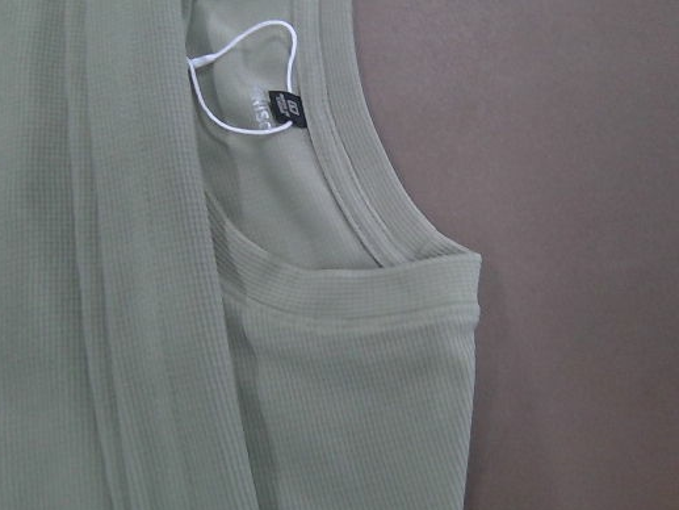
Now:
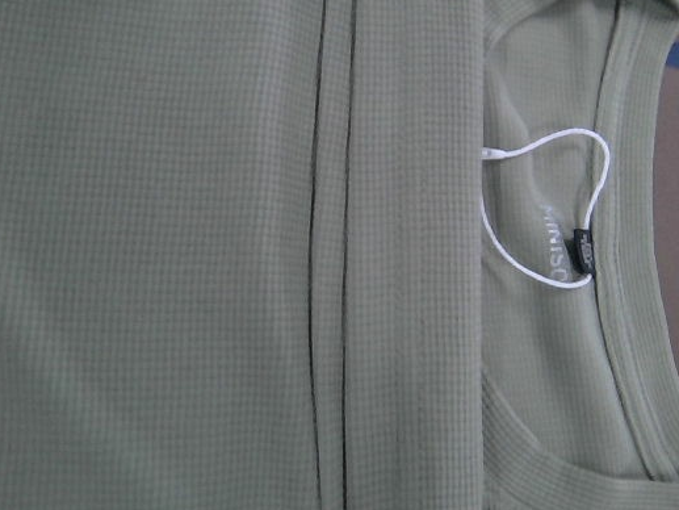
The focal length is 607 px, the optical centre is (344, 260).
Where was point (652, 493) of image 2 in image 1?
[379, 277]
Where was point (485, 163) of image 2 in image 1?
[201, 66]
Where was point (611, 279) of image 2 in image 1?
[322, 125]
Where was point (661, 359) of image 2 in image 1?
[384, 178]
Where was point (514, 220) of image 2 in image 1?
[228, 99]
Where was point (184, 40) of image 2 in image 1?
out of view
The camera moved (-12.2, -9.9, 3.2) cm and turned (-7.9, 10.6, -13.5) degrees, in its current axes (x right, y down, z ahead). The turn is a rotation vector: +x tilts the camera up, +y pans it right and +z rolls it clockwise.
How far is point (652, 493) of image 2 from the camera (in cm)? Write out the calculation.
Same point in image 1: (379, 277)
Lens distortion: small
With the camera's turn undone = (379, 277) rotated by (7.9, -10.6, 13.5) degrees = (272, 188)
Shift in x = 272 - 652 = -380 px
Pixels from centre = 272 - 344 = -72 px
Depth = (focal length * move right - pixels from centre * move ahead) / shift = (607 * (-12.2) - (-72) * 3.2) / (-380) = (-7405.4 - (-230.4)) / (-380) = -7175 / (-380) = 18.9 cm
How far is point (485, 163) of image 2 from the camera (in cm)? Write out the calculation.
Same point in image 1: (201, 66)
Lens distortion: small
With the camera's turn undone = (201, 66) rotated by (7.9, -10.6, 13.5) degrees = (131, -92)
Shift in x = 131 - 485 = -354 px
Pixels from centre = 131 - 344 = -213 px
Depth = (focal length * move right - pixels from centre * move ahead) / shift = (607 * (-12.2) - (-213) * 3.2) / (-354) = (-7405.4 - (-681.6)) / (-354) = -6723.8 / (-354) = 19.0 cm
